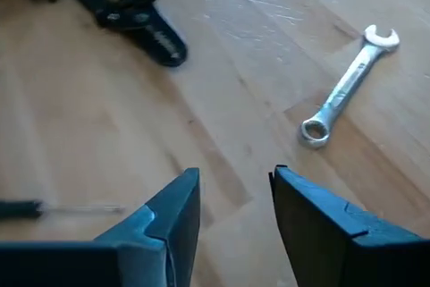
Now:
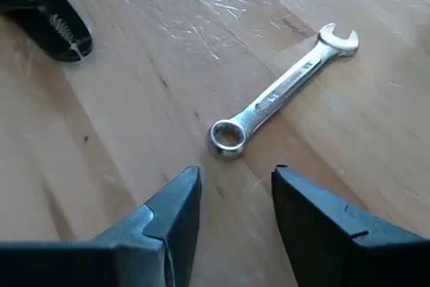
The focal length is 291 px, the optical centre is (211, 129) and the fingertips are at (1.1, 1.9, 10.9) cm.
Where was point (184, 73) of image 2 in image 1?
[257, 73]
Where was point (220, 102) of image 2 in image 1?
[286, 95]
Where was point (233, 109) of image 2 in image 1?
[296, 100]
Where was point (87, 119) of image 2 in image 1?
[189, 108]
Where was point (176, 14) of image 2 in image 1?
[246, 25]
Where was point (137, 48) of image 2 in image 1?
[219, 54]
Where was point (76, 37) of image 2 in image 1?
[178, 48]
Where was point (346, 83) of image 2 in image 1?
[389, 77]
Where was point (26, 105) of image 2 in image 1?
[146, 97]
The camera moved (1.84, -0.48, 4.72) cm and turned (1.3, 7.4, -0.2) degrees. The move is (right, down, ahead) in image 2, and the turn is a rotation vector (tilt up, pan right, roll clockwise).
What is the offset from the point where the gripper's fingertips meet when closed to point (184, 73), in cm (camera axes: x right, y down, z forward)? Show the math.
Same point in image 1: (257, 73)
Lens distortion: small
Without the rotation = (257, 73) rotated by (-1.3, -7.4, 0.2) degrees = (219, 81)
Disparity in x = 219 − 184 = 35 px
Pixels from centre = 219 − 211 = 8 px
Depth = (focal length × move right − pixels from centre × move ahead) ÷ disparity = (291 × 1.84 − 8 × 4.72) ÷ 35 = (535.44 − 37.76) ÷ 35 = 497.68 ÷ 35 = 14.2 cm
Right of the camera = (x − centre x) × depth ÷ focal length = (184 − 211) × 14.2 ÷ 291 = -1.3 cm
Down from the camera = (y − centre y) × depth ÷ focal length = (73 − 129) × 14.2 ÷ 291 = -2.7 cm
From the fingertips = (right, down, depth) − fingertips = (-1.3, -2.7, 14.2) − (1.1, 1.9, 10.9) = (-2.4, -4.6, 3.3) cm
Between the fingers? no
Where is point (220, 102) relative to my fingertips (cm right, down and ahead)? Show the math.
Same point in image 1: (286, 95)
Lens distortion: small
Without the rotation = (286, 95) rotated by (-1.3, -7.4, 0.2) degrees = (247, 103)
Disparity in x = 247 − 220 = 27 px
Pixels from centre = 247 − 211 = 36 px
Depth = (focal length × move right − pixels from centre × move ahead) ÷ disparity = (291 × 1.84 − 36 × 4.72) ÷ 27 = (535.44 − 169.92) ÷ 27 = 365.52 ÷ 27 = 13.5 cm
Right of the camera = (x − centre x) × depth ÷ focal length = (220 − 211) × 13.5 ÷ 291 = 0.4 cm
Down from the camera = (y − centre y) × depth ÷ focal length = (102 − 129) × 13.5 ÷ 291 = -1.3 cm
From the fingertips = (right, down, depth) − fingertips = (0.4, -1.3, 13.5) − (1.1, 1.9, 10.9) = (-0.7, -3.2, 2.6) cm
Between the fingers? no
